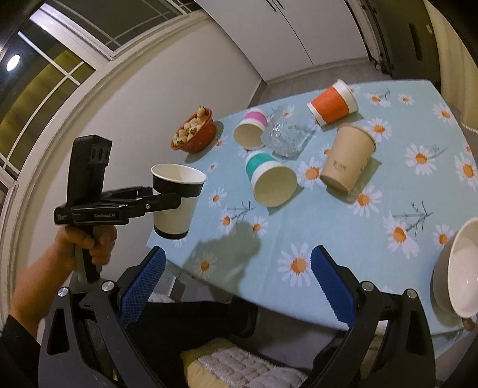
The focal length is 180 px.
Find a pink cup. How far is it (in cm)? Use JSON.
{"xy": [251, 128], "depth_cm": 37.6}
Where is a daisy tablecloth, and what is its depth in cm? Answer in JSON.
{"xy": [344, 239], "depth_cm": 21.5}
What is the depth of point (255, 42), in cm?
111.2
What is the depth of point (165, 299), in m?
0.642
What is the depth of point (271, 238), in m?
0.287
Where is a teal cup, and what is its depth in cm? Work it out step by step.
Pixel: (269, 179)
Edge pixels: (255, 199), (279, 162)
Size in the image = sqrt((279 - 255)**2 + (199 - 162)**2) = 44 px
True size ~ 6.8 cm
Distance = focal length * true size / size in the image = 180 * 6.8 / 44 = 27.8 cm
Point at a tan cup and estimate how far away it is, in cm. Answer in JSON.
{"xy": [348, 158], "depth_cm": 20.7}
